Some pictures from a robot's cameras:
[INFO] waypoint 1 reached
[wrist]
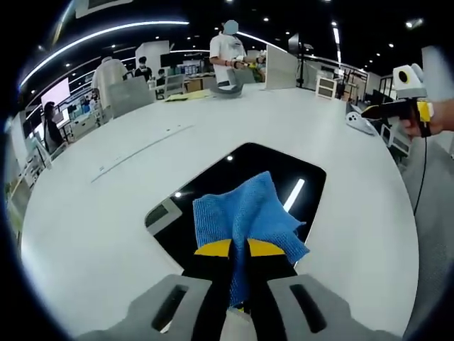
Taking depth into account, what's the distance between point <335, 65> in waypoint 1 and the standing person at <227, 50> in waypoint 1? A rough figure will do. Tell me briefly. My estimate is 5.97 metres.
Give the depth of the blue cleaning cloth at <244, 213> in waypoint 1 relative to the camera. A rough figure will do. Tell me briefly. It's 0.13 metres away.
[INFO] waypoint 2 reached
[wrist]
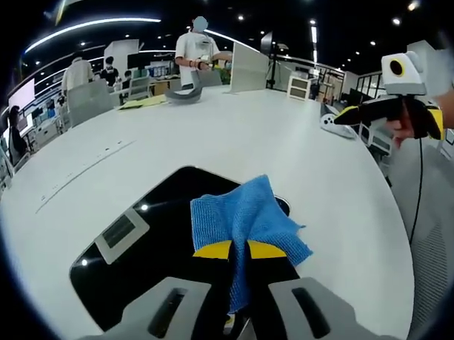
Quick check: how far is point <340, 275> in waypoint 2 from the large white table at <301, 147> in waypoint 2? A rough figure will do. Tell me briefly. I'd say 0.27 metres.
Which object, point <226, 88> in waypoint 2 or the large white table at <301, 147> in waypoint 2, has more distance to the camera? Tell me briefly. It would be point <226, 88> in waypoint 2.
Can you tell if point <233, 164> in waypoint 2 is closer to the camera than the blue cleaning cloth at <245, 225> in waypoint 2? No
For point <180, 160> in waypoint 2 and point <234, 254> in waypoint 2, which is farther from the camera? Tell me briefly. The farther one is point <180, 160> in waypoint 2.
